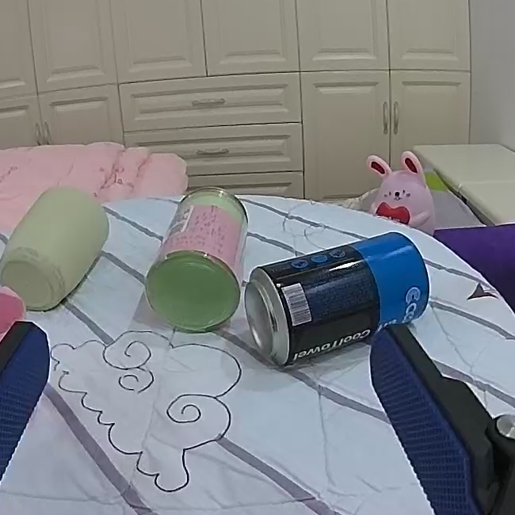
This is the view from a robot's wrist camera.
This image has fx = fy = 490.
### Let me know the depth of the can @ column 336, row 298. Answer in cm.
Approximately 28.1 cm.

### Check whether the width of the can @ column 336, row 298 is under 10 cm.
yes

